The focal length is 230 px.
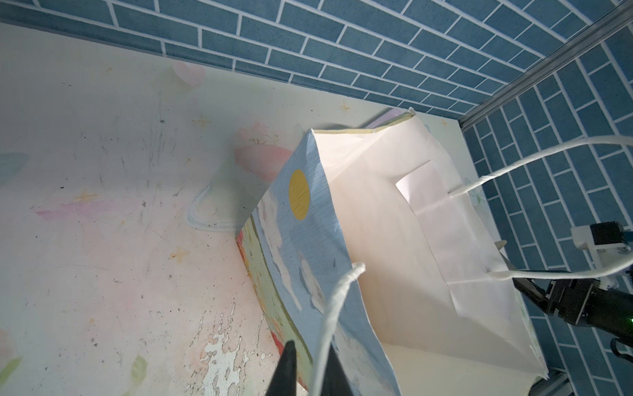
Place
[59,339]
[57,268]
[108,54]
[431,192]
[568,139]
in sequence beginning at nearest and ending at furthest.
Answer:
[431,192], [59,339], [57,268], [108,54], [568,139]

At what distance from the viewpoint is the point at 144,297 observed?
11.14 inches

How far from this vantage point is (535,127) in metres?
0.679

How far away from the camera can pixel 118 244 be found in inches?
11.47

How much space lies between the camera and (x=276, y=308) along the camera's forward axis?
0.261 metres

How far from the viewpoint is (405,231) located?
22.6cm

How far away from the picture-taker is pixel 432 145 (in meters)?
0.184

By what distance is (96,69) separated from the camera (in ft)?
1.173

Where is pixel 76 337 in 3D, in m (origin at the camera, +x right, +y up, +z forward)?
(-0.283, -0.152, 0.243)

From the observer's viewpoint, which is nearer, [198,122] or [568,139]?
[198,122]

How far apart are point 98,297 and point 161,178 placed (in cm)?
16.6

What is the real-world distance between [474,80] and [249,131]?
0.630 meters

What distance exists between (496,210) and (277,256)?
2.651 ft

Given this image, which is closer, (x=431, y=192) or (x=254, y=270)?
(x=431, y=192)

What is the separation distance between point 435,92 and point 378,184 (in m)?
0.593

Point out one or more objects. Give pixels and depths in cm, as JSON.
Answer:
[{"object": "paper bag", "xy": [394, 225], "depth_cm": 23.3}]

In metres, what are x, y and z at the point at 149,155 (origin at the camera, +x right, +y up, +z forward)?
(-0.258, 0.061, 0.347)

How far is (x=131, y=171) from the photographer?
0.329m
